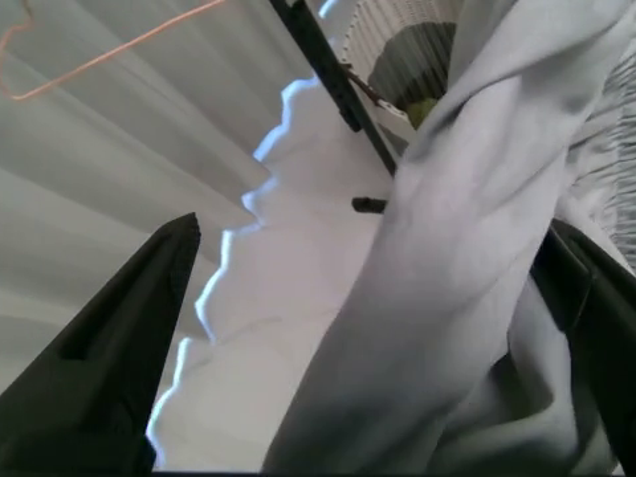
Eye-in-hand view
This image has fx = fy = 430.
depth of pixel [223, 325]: 142 cm
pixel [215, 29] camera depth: 128 cm
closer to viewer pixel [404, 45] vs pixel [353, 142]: Pixel [404, 45]
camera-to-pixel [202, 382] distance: 138 cm
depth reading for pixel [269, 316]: 135 cm
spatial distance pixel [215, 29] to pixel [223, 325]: 92 cm
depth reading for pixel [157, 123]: 116 cm
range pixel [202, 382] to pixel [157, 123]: 80 cm
